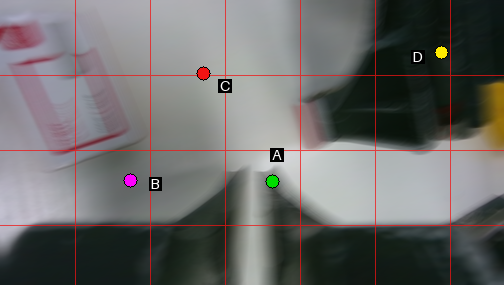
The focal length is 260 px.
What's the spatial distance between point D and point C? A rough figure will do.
130 mm.
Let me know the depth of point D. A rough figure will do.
122 mm.
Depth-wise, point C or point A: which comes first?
Point A.
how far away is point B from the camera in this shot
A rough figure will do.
138 mm.
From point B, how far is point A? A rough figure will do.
78 mm.
